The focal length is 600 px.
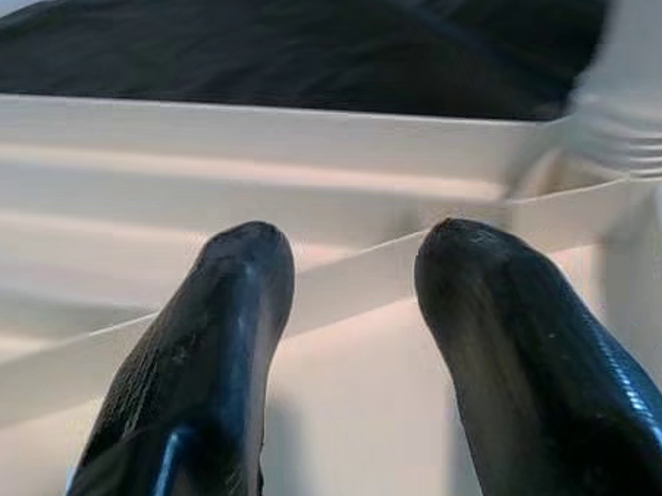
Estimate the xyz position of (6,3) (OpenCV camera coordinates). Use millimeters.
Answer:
(-257, -194, 447)

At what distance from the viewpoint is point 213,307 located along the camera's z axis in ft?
0.229

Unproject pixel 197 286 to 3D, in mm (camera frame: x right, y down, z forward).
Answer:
(-17, 5, 74)

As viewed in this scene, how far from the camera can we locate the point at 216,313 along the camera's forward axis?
0.227ft

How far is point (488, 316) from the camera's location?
7.5cm

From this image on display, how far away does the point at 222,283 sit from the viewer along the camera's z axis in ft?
0.242

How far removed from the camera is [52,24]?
0.454 metres

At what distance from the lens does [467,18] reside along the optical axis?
0.451 m

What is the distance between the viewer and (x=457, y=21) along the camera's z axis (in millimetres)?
452

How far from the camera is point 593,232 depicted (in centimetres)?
21.7

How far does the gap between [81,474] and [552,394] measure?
48 millimetres

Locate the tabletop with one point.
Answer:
[8,386]

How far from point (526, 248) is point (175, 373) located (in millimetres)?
48
